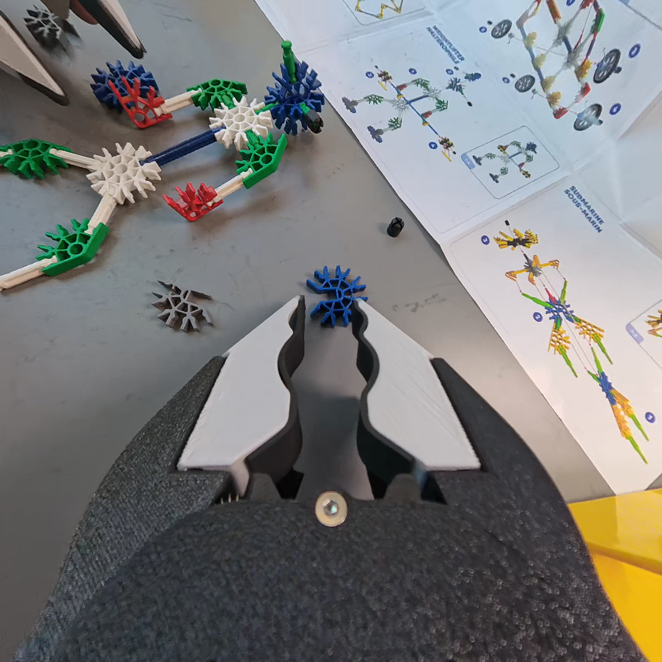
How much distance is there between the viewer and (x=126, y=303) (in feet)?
0.496

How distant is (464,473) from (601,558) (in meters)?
0.090

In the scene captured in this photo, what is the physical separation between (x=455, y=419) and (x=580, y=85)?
308mm

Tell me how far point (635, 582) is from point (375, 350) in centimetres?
19.7

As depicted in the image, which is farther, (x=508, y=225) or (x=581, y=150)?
(x=581, y=150)

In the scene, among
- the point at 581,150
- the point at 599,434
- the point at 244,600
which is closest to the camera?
the point at 244,600

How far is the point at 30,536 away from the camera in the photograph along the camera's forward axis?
0.121 m

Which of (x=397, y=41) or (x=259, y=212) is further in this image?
(x=397, y=41)

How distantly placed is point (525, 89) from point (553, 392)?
0.251 metres

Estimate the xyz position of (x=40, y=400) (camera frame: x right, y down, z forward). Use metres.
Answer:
(-0.140, 0.033, 0.134)

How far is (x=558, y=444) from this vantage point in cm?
16.4

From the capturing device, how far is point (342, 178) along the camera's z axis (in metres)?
0.192

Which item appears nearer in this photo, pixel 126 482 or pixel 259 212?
pixel 126 482

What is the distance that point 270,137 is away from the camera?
16.4 centimetres

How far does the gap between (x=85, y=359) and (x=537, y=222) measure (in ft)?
0.982

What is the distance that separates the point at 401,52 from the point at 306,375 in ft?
0.903

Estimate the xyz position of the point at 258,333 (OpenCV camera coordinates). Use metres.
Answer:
(-0.028, 0.001, 0.108)

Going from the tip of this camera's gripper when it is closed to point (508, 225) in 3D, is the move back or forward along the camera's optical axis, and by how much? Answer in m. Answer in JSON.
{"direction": "forward", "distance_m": 0.047}

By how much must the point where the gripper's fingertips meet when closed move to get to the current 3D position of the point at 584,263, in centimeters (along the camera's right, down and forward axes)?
(18.3, -3.4, 4.8)

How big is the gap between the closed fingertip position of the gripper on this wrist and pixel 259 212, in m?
0.079

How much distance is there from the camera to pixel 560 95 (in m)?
0.227

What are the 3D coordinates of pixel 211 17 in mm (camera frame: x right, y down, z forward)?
(-91, -239, 212)

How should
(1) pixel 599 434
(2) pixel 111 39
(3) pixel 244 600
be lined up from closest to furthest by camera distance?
(3) pixel 244 600 → (1) pixel 599 434 → (2) pixel 111 39

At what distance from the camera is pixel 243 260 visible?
167mm

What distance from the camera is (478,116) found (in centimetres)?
22.3

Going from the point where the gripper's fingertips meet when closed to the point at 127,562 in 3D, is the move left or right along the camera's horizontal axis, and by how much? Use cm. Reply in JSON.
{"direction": "left", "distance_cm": 3.5}

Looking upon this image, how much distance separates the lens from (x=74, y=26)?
0.629 ft
